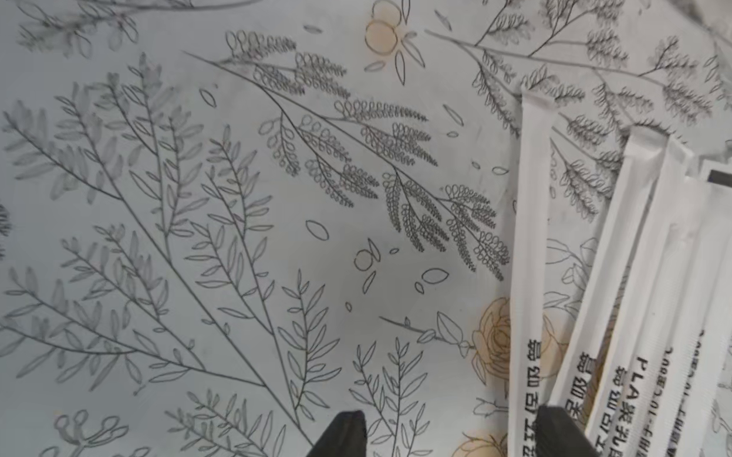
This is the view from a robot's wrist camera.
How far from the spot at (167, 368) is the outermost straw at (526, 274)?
11.0cm

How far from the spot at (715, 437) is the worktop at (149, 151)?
21.9cm

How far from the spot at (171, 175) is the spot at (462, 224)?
8.7cm

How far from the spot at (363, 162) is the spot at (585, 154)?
8.1cm

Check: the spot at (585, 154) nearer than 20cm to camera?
Yes

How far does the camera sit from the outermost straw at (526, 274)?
It's roughly 13.1cm from the lens.

